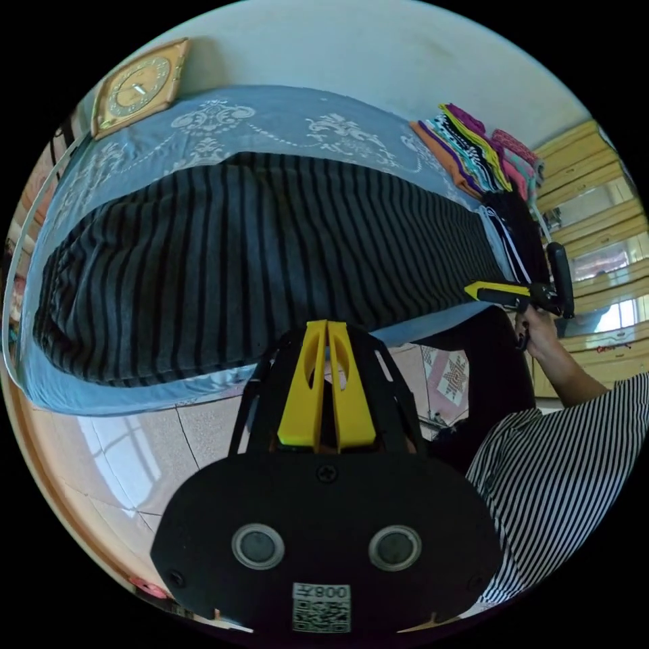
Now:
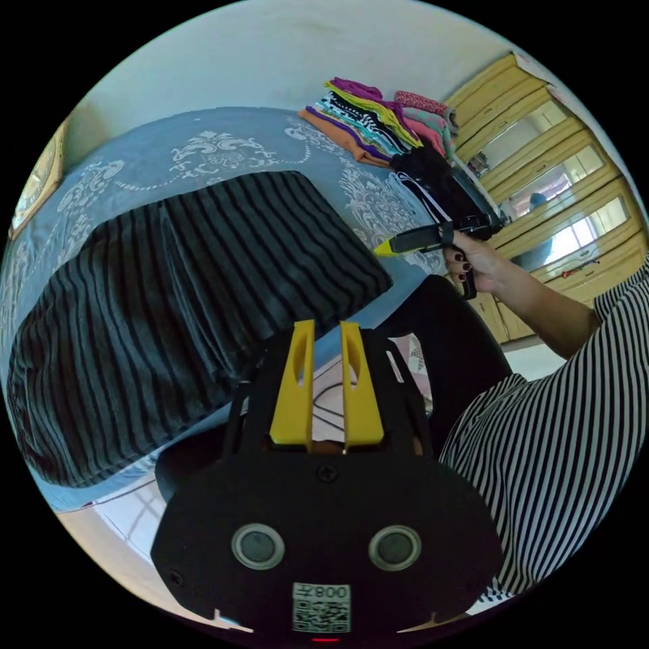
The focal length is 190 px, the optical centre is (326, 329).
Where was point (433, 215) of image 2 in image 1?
[508, 255]
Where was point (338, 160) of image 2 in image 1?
[442, 180]
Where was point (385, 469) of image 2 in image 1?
on the gripper
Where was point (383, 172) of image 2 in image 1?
[475, 202]
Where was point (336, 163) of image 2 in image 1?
[440, 183]
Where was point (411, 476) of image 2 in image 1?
on the gripper
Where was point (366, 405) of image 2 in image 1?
moved
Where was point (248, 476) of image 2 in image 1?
on the gripper
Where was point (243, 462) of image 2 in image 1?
on the gripper
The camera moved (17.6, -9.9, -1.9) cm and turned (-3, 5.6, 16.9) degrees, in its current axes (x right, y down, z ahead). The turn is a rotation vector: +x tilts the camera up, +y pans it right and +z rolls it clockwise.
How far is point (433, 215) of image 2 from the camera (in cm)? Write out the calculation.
Match in image 1: (508, 255)
Lens distortion: too large to triangulate
Depth by eye ~ 61.5 cm
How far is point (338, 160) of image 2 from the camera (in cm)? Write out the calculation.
Match in image 1: (442, 180)
Lens distortion: too large to triangulate
Depth by eye ~ 58.5 cm
